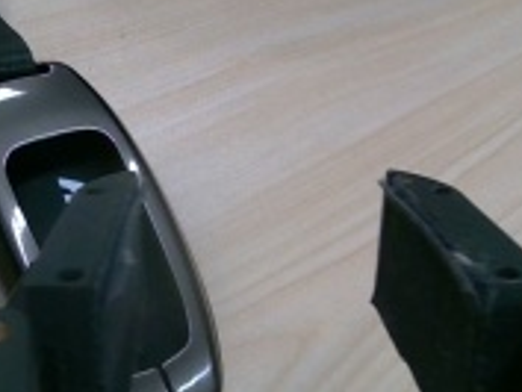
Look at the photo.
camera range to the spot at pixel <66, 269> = 75 mm
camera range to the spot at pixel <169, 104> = 177 mm
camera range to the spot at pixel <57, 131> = 137 mm
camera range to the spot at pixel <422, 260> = 86 mm
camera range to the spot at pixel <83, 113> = 142 mm
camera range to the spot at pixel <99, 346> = 73 mm
